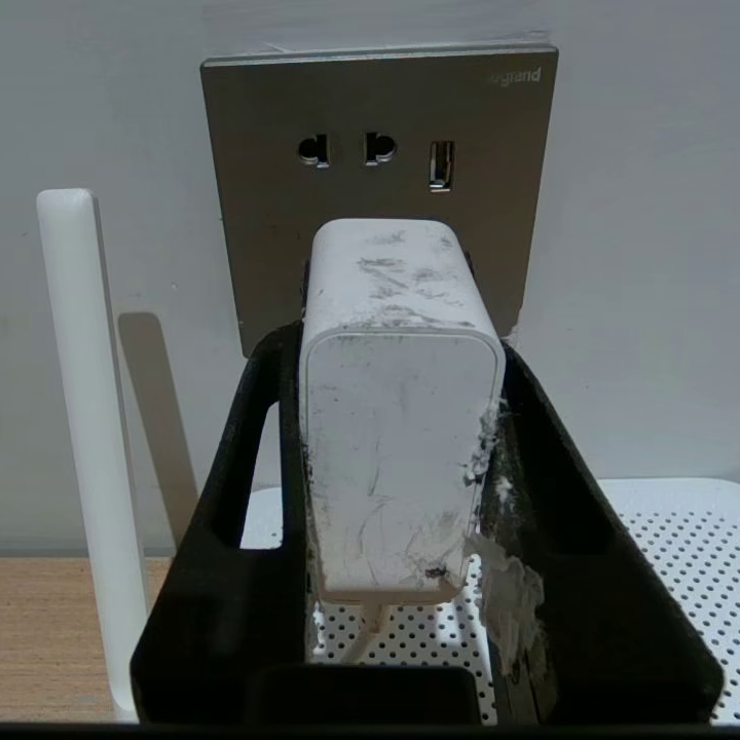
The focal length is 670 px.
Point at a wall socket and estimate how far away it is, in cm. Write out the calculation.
Position in the image: (360, 135)
Endpoints: (221, 207), (538, 189)
Span in the image = √((538 - 221)² + (207 - 189)²) = 318 px
True span ≈ 8.6 cm
Depth = focal length × true span / span in the image = 670 × 8.6 / 318 = 18.1 cm
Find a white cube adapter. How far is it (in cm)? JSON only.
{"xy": [401, 546], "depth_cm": 11.3}
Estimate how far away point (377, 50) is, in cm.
16.5
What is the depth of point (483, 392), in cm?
9.7
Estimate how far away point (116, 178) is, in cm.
18.9
